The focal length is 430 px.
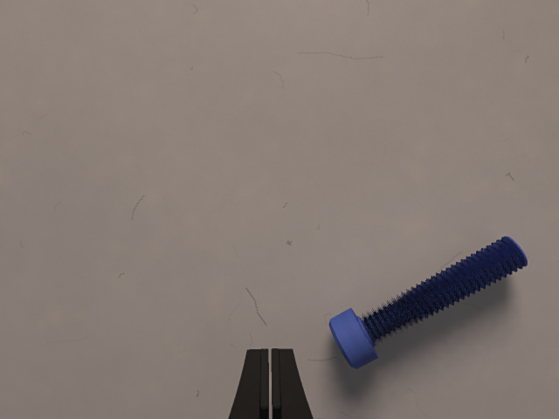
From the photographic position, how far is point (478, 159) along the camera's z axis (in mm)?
153

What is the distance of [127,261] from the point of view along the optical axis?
166mm

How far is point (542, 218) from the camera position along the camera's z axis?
0.151 metres

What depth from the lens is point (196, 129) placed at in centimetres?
16.3

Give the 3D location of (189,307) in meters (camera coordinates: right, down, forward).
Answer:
(-0.034, 0.037, 0.163)

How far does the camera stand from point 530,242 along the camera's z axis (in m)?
0.151

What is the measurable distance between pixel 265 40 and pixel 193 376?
0.130m

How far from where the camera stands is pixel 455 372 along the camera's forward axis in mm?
153

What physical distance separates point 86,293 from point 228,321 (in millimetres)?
57

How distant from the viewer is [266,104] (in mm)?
161

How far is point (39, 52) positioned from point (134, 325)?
114 millimetres

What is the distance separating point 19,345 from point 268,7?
163 millimetres

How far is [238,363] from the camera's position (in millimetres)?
161

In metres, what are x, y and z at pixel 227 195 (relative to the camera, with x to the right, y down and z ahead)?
(-0.020, -0.005, 0.162)
